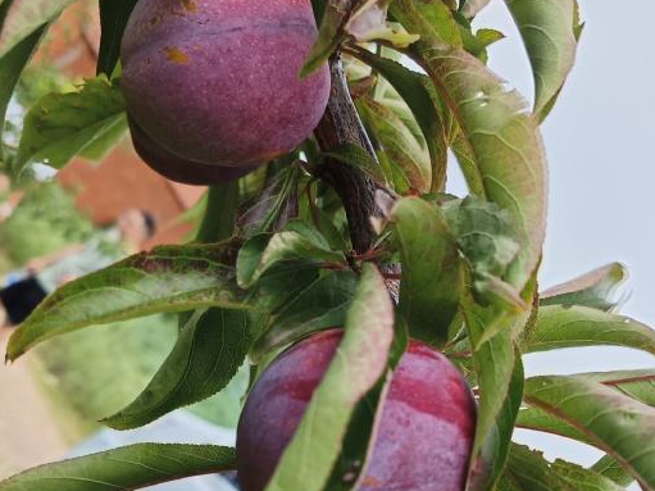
Query: Tell me how far into the scene the tree branch seen at 341,171 sits, measured from the camera. Answer in centimetres. Round it. Number only.
Result: 40
Query: Give your best guess for how wide the tree branch seen at 341,171 is. Answer in centimetres. Round it. Number only.
Result: 1
